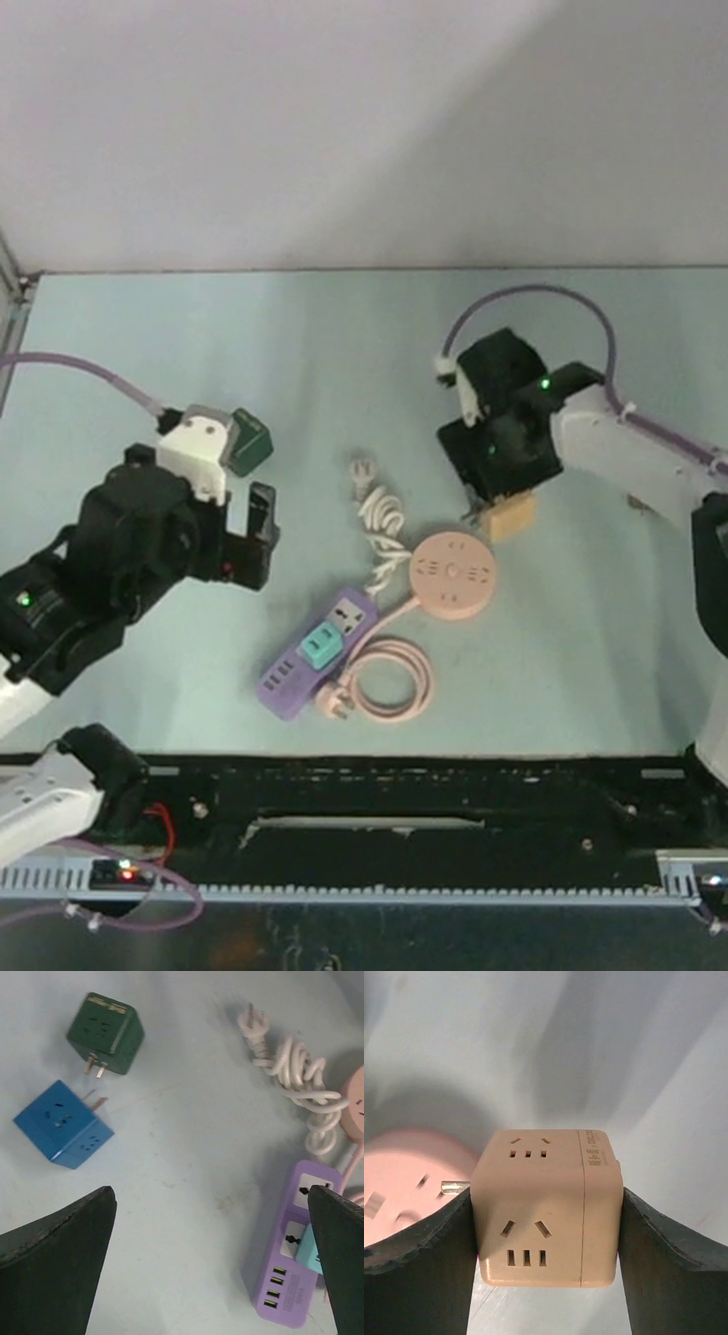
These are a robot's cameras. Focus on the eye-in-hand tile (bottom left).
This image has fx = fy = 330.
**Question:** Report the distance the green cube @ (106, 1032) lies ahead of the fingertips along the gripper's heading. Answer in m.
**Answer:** ~0.216 metres

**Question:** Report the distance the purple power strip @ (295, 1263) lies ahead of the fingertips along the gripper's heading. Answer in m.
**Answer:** ~0.035 metres

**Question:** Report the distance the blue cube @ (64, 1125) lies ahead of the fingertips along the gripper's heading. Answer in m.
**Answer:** ~0.131 metres

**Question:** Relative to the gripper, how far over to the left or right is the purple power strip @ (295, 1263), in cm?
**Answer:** Right by 7.8 centimetres

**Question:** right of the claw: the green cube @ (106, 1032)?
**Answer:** No

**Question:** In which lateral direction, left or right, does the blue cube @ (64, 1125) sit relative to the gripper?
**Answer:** Left

